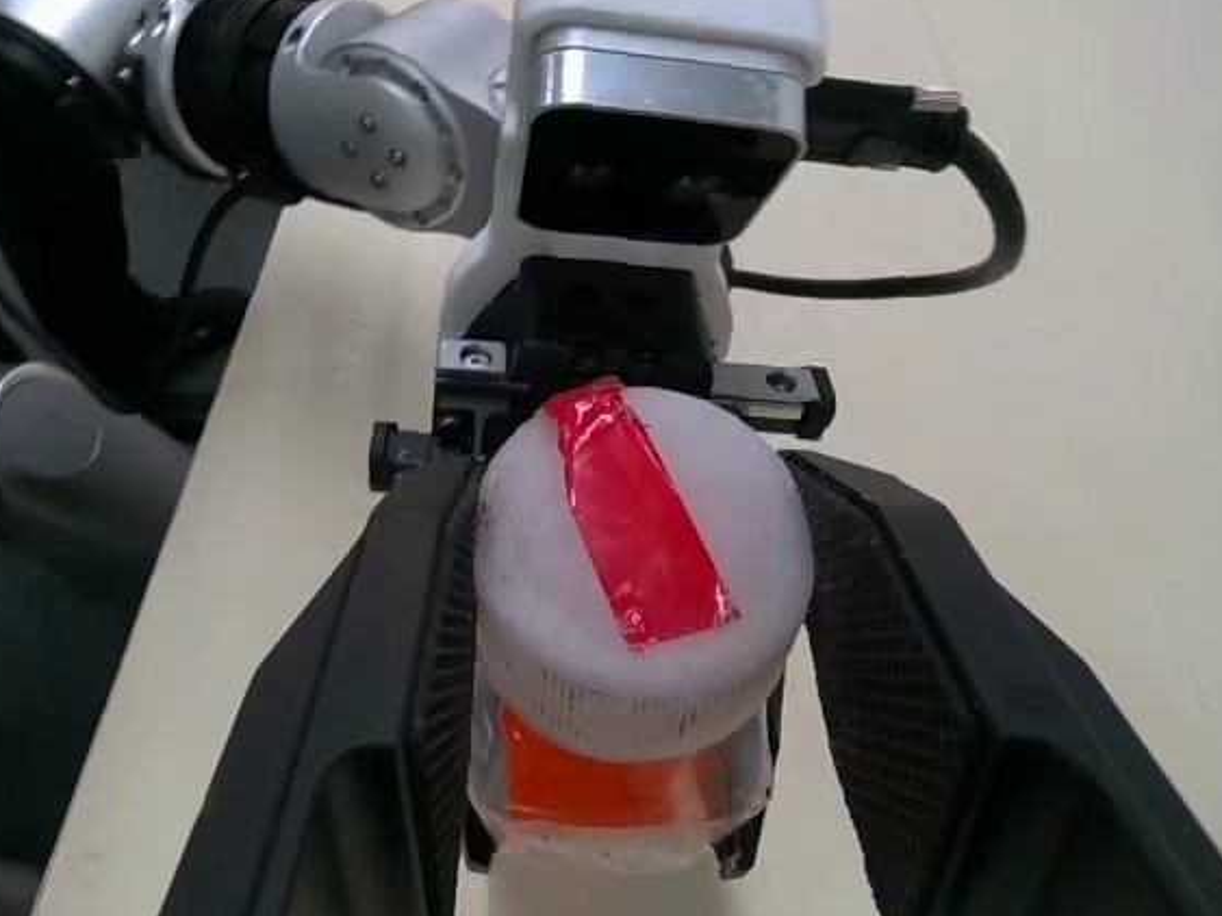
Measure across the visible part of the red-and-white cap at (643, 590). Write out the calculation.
True size ~ 4.1 cm
Endpoints: (643, 389), (643, 758)
Apparent size = 758 - 389 = 369 px
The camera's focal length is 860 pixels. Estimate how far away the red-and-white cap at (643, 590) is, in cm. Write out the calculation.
Depth = focal length * true size / apparent size = 860 * 4.1 / 369 = 9.6 cm
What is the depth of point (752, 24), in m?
0.119
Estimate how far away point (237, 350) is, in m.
0.344
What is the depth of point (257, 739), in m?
0.061
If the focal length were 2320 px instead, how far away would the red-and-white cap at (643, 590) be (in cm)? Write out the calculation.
Depth = focal length * true size / apparent size = 2320 * 4.1 / 369 = 25.8 cm
